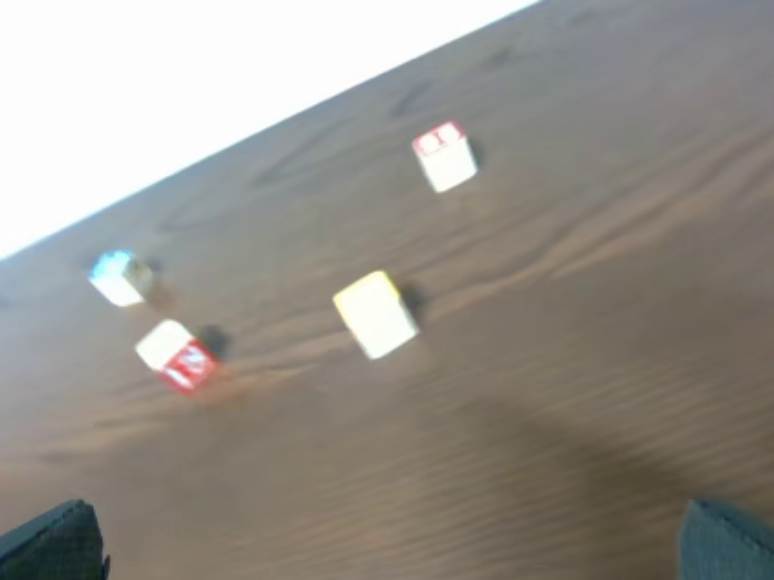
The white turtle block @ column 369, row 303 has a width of 0.03 metres.
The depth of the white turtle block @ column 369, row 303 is 0.32 metres.
